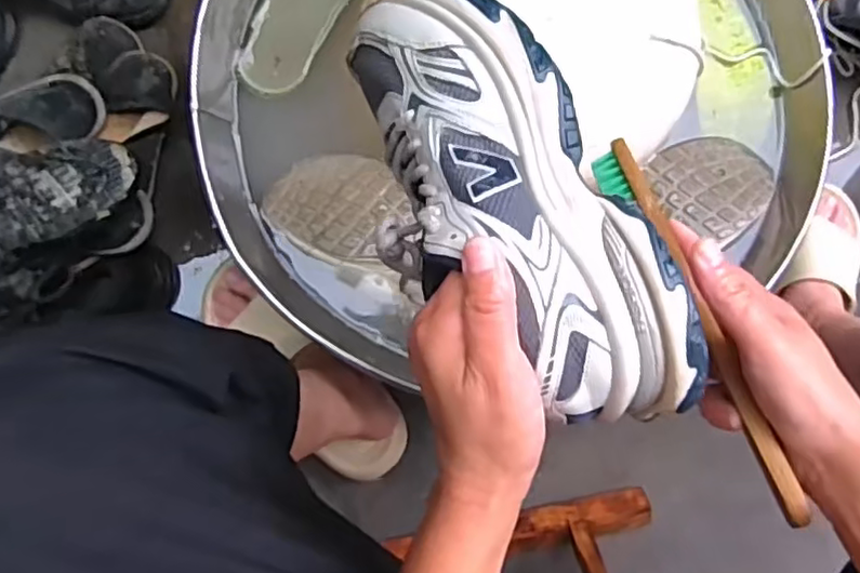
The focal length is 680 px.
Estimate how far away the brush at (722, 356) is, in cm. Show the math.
Edges: (604, 154), (811, 516)
Physical size across the view ≈ 23.7 cm
Size in pixels = sqrt((811 - 604)^2 + (516 - 154)^2) = 417 px
Distance from the camera = focal length * physical size / size in pixels = 680 * 23.7 / 417 = 38.6 cm
